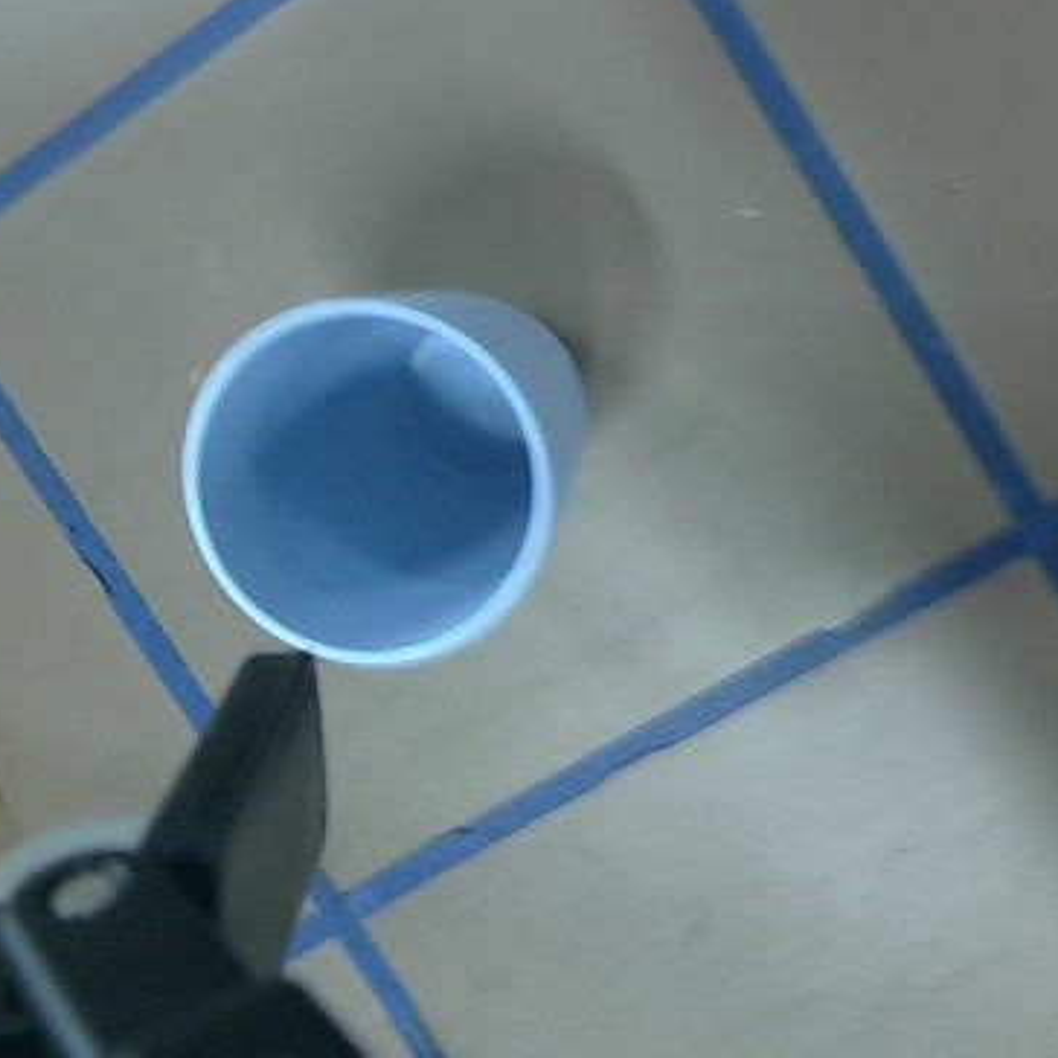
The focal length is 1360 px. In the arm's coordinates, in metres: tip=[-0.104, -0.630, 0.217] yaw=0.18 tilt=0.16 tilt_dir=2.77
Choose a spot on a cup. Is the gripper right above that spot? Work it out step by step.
Cup: at (382, 446)
Going straight down, the gripper lands at: (794, 397)
Offset right in the image ~ -0.112 m
Offset up in the image ~ -0.012 m
Image right, in the arm's axes = (cos(yaw), sin(yaw)) = (cos(0.18), sin(0.18)) = (0.984, 0.179)
Image up, in the arm's axes = (-sin(yaw), cos(yaw)) = (-0.179, 0.984)
Move = offset right * image right + offset up * image up = -0.112 * (0.984, 0.179) + (-0.012) * (-0.179, 0.984) = (-0.108, -0.032) m
New position = tip + move = (-0.104, -0.630) + (-0.108, -0.032) = (-0.212, -0.662) m
Distance to move = sqrt((-0.108)**2 + (-0.032)**2) = 0.113 m
Lined up (within 0.02 m)? 0.113 >= 0.02, so no
